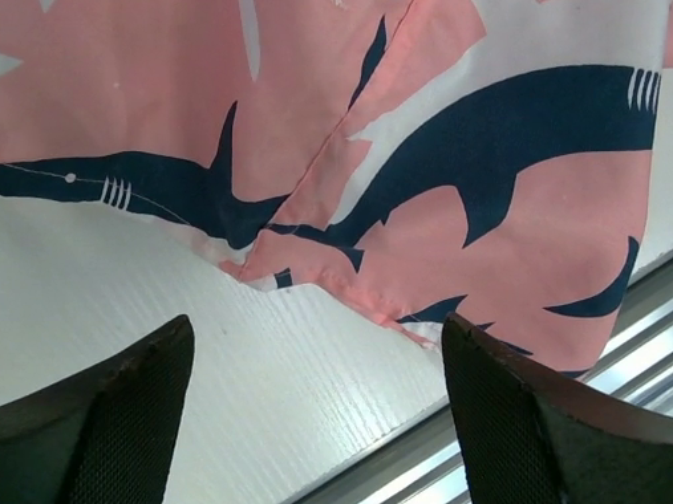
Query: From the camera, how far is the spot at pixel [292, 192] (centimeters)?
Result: 21.3 cm.
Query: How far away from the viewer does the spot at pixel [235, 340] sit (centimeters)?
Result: 23.0 cm.
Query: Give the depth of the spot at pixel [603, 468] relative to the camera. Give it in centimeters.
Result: 6.6 cm.
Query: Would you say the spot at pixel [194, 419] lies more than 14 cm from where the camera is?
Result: Yes.
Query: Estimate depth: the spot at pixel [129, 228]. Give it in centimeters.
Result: 20.2 cm.
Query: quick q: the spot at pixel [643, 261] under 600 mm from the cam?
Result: Yes.
